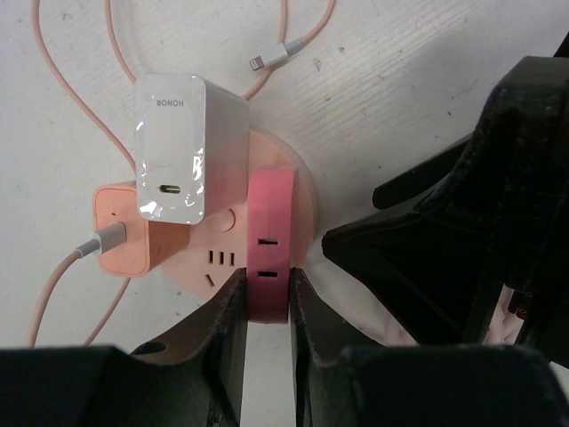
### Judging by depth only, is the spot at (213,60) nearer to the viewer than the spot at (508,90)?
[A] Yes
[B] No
B

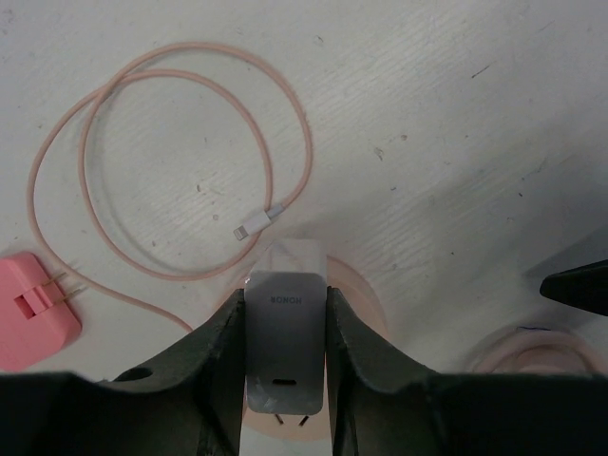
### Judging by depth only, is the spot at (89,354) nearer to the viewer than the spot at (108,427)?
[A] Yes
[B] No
B

